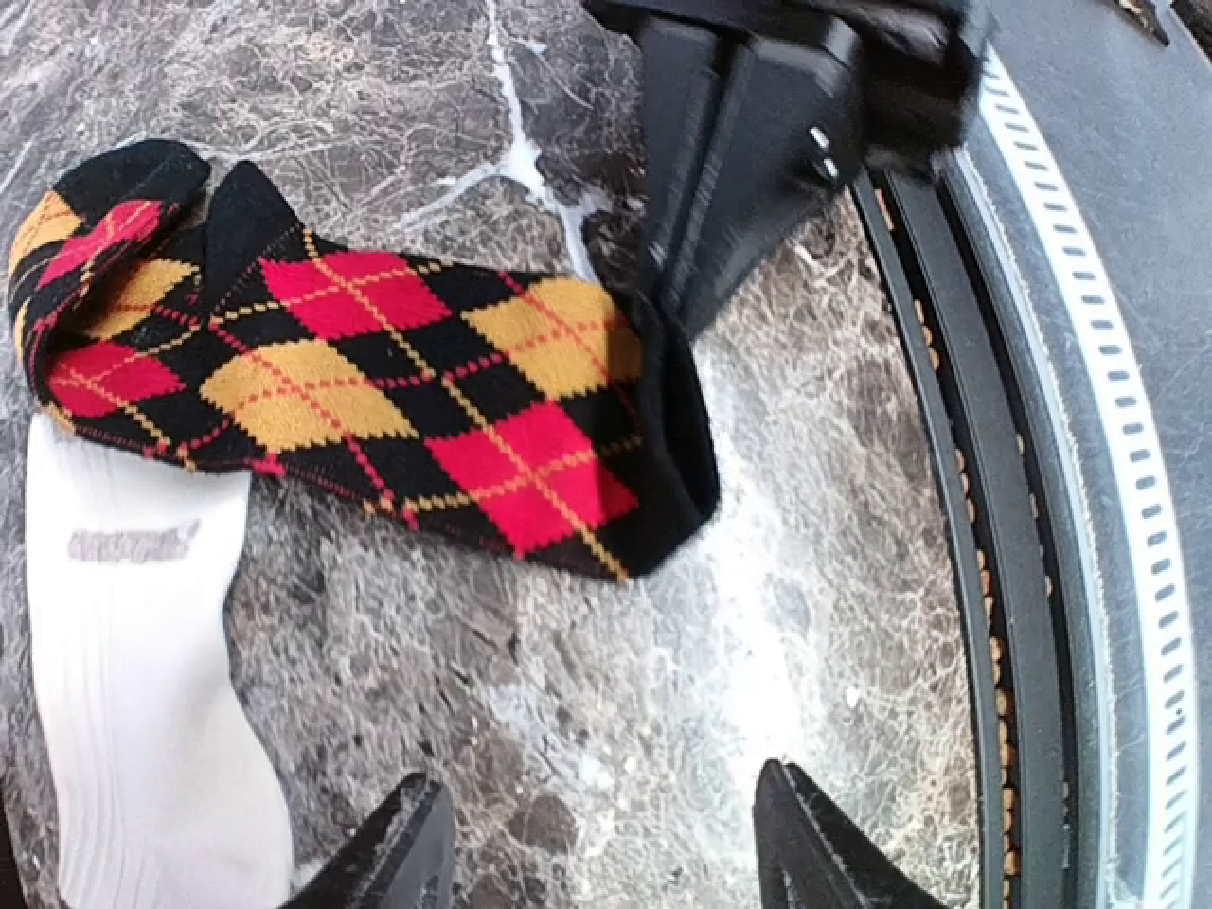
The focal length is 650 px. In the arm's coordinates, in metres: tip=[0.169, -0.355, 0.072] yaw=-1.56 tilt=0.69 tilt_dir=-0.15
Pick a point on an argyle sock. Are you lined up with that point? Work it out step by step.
Argyle sock: pixel (506, 411)
Going straight down, the gripper lands at: (571, 738)
Gap right in the picture: about -0.017 m
Gap up in the picture: about 0.080 m
Picture right, in the arm's axes = (cos(yaw), sin(yaw)) = (cos(-1.56), sin(-1.56)) = (0.011, -1.000)
Picture up, in the arm's axes = (-sin(yaw), cos(yaw)) = (1.000, 0.011)
Move = gap right * picture right + gap up * picture up = -0.017 * (0.011, -1.000) + 0.080 * (1.000, 0.011) = (0.080, 0.018) m
Target = tip + move = (0.169, -0.355) + (0.080, 0.018) = (0.249, -0.337) m
Distance to move = sqrt(0.080^2 + 0.018^2) = 0.082 m
Lined up (within 0.02 m)? 0.082 >= 0.02, so no
